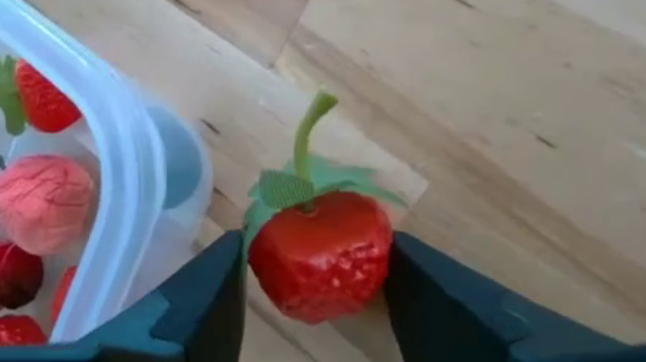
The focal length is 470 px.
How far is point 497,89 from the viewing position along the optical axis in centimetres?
10.3

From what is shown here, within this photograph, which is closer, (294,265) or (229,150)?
(294,265)

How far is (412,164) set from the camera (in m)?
0.110

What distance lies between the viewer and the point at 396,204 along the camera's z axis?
111 millimetres

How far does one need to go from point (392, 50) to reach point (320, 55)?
0.058 feet

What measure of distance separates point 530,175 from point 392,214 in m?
0.030

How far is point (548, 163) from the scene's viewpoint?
100 mm

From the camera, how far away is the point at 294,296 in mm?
90

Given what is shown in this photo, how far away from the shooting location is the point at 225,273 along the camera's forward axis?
79 mm

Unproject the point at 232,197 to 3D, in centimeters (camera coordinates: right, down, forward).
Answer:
(-2.5, 0.4, 12.4)

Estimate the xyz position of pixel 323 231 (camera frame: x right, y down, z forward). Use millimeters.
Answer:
(0, 10, 94)

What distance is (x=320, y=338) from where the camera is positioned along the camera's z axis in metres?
0.119

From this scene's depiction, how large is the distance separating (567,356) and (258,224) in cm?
6.1

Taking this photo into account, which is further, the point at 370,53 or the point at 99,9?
the point at 99,9

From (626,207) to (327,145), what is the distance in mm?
62

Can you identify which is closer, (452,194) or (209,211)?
(452,194)

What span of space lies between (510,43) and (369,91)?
31 millimetres

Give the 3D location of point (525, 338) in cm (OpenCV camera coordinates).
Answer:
(2.6, 2.0, 6.4)

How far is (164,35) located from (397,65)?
68mm

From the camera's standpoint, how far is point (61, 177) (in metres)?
0.127

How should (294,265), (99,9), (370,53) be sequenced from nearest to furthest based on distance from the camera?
(294,265) → (370,53) → (99,9)

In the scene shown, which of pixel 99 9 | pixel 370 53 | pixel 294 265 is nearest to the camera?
pixel 294 265

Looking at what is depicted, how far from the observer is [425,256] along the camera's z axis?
9.3cm
